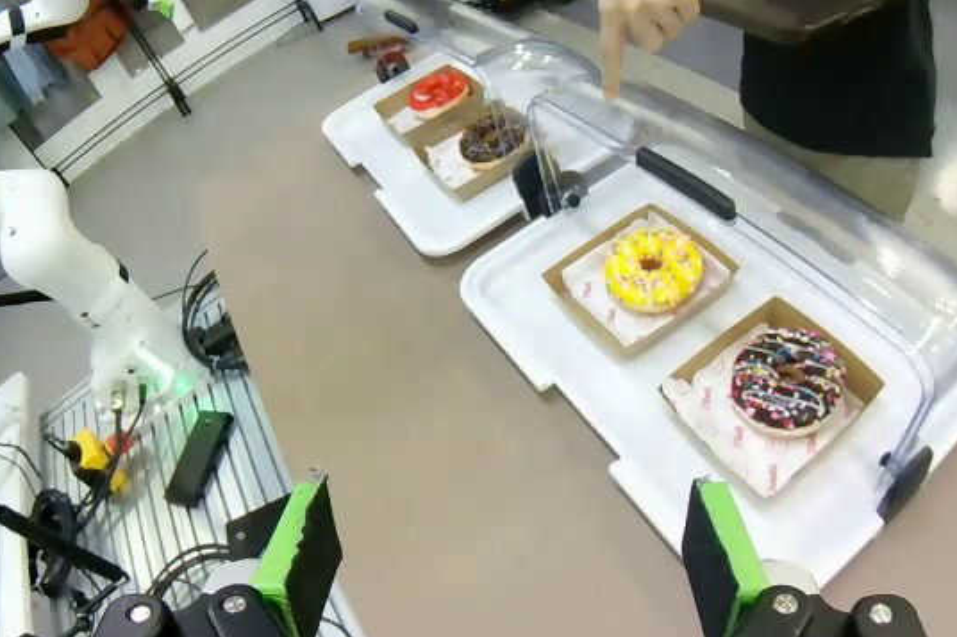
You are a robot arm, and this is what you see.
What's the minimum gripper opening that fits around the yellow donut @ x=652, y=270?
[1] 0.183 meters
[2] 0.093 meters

[2]

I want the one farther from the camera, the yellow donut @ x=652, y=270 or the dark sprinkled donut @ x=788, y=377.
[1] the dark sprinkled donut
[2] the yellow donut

[2]

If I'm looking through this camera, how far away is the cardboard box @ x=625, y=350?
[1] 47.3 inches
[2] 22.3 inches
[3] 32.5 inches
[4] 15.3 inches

[2]

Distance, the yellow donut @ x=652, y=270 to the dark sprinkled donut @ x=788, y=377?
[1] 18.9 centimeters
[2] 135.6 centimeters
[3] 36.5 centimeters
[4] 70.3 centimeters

[1]

